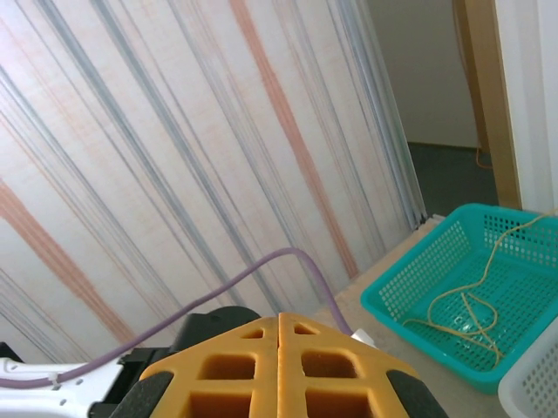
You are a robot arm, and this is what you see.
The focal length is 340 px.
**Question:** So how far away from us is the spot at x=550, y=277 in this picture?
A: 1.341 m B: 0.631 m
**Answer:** B

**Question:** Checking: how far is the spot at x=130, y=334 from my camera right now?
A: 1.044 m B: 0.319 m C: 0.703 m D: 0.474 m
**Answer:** C

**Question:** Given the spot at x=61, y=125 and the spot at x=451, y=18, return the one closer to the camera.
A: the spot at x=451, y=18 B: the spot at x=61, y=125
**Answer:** B

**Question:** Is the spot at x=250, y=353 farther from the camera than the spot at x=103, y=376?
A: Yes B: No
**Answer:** B

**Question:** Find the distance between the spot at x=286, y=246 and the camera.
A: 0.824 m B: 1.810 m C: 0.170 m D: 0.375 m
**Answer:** A

